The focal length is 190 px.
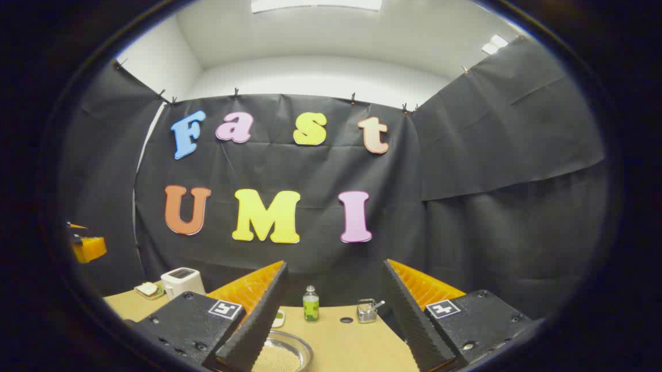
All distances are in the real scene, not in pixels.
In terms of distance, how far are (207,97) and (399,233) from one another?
62.39 inches

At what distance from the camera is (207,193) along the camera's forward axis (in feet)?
2.812

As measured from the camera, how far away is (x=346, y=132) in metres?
1.072

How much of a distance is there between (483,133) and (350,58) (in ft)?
5.483

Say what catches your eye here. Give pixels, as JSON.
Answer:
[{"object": "bench", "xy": [359, 348]}, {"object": "pot", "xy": [281, 357]}]

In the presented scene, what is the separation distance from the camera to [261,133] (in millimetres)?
1029

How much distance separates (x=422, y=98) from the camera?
130.0cm

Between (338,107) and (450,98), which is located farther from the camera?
(338,107)

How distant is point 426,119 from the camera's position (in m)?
0.971

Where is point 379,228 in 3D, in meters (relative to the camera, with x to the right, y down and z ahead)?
(0.267, 0.262, 0.953)

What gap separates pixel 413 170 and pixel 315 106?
770 millimetres

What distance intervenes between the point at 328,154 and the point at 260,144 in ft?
1.345

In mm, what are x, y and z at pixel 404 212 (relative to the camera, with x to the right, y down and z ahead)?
(409, 162, 955)

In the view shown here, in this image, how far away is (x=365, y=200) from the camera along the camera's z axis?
0.969 meters

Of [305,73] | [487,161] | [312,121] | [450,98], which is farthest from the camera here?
[305,73]

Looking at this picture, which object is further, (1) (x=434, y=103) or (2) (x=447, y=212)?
(1) (x=434, y=103)

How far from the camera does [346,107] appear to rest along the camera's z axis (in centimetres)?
112.5

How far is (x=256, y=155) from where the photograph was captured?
38.91 inches
